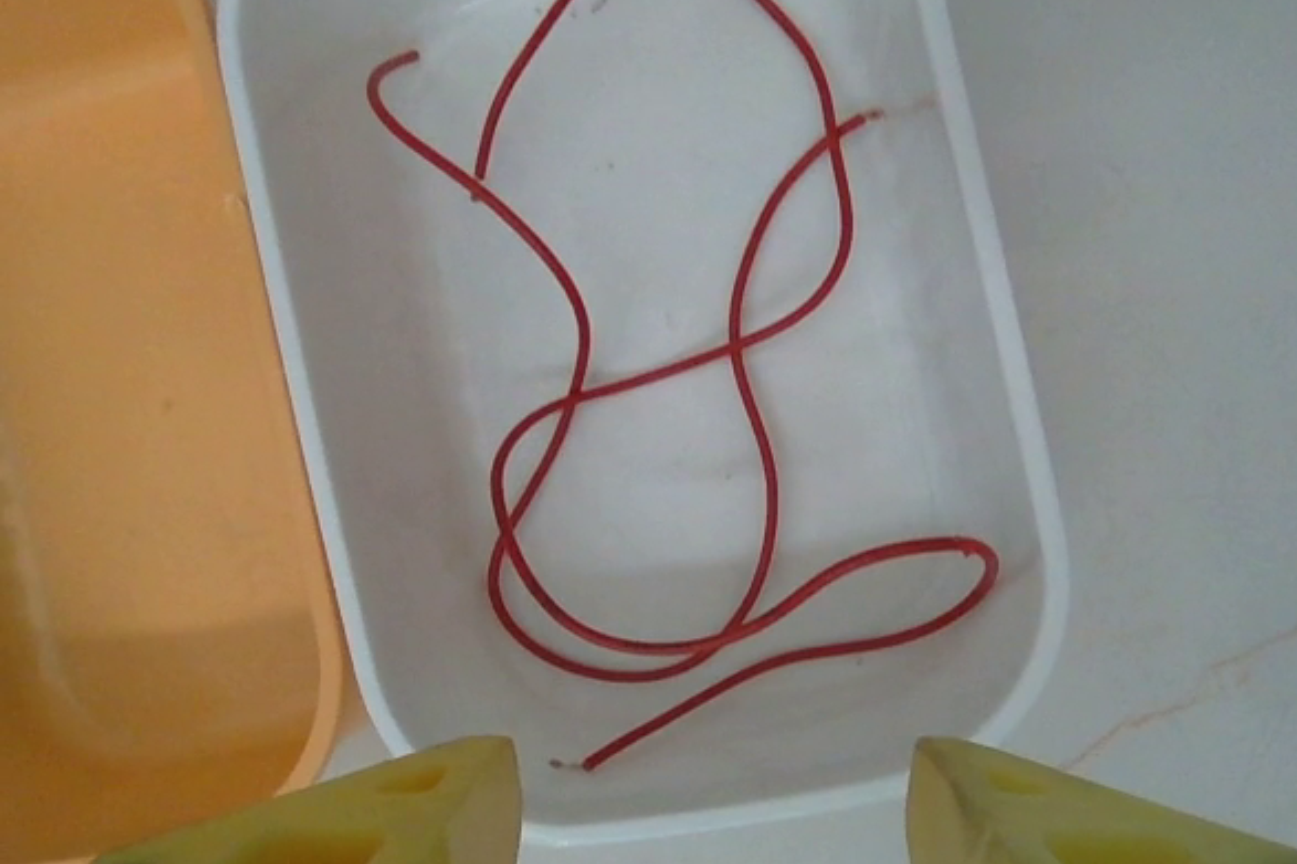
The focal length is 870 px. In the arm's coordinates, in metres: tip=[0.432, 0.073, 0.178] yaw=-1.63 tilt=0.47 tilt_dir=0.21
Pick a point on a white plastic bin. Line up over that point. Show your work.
White plastic bin: at (666, 107)
Where the gripper would land: (786, 582)
Gap right in the image: about -0.034 m
Gap up in the image: about 0.136 m
Image right, in the arm's axes = (cos(yaw), sin(yaw)) = (cos(-1.63), sin(-1.63)) = (-0.059, -0.998)
Image up, in the arm's axes = (-sin(yaw), cos(yaw)) = (0.998, -0.059)
Move = gap right * image right + gap up * image up = -0.034 * (-0.059, -0.998) + 0.136 * (0.998, -0.059) = (0.138, 0.026) m
New position = tip + move = (0.432, 0.073) + (0.138, 0.026) = (0.570, 0.099) m
Length of the move = sqrt(0.138^2 + 0.026^2) = 0.140 m
Lined up already (within 0.02 m)? 0.140 >= 0.02, so no
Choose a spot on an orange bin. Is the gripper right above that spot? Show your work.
Orange bin: at (173, 648)
Where the gripper would land: (786, 582)
Gap right in the image: about -0.199 m
Gap up in the image: about -0.027 m
Image right, in the arm's axes = (cos(yaw), sin(yaw)) = (cos(-1.63), sin(-1.63)) = (-0.059, -0.998)
Image up, in the arm's axes = (-sin(yaw), cos(yaw)) = (0.998, -0.059)
Move = gap right * image right + gap up * image up = -0.199 * (-0.059, -0.998) + (-0.027) * (0.998, -0.059) = (-0.015, 0.200) m
New position = tip + move = (0.432, 0.073) + (-0.015, 0.200) = (0.417, 0.273) m
Length of the move = sqrt((-0.015)^2 + 0.200^2) = 0.201 m
Lined up (within 0.02 m)? 0.201 >= 0.02, so no
